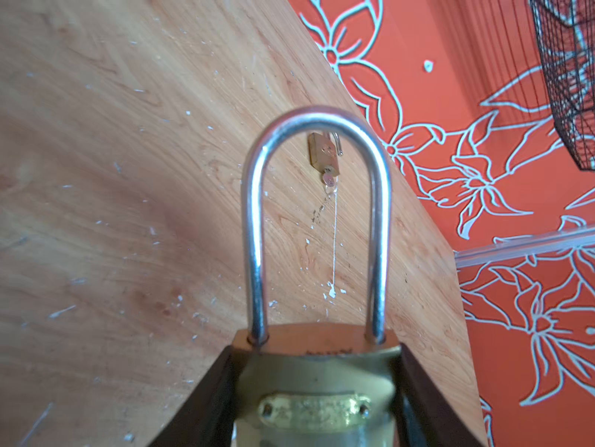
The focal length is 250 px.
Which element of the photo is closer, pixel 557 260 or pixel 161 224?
pixel 161 224

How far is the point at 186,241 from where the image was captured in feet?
0.567

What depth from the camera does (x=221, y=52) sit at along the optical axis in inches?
9.66

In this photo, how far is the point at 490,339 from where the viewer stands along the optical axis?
25.37 inches

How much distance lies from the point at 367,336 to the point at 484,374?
2.535ft

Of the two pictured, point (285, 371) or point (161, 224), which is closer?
point (285, 371)

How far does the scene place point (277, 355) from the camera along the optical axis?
0.071 meters

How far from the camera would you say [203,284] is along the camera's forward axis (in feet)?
0.569

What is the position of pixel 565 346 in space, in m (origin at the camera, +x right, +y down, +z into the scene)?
(0.612, 0.262, 0.542)

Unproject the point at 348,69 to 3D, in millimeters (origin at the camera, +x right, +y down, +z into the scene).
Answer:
(98, -274, 461)

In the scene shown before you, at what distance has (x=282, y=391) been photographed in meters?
0.070

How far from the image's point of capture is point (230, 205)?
20.5 cm

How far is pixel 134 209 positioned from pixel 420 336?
1.391 ft

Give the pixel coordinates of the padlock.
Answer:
(314,371)

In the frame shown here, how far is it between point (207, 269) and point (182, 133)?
0.097 m

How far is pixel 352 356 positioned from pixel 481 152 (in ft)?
2.041

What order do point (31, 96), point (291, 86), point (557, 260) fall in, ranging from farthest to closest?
point (557, 260) > point (291, 86) > point (31, 96)

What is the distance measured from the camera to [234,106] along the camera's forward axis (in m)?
0.238
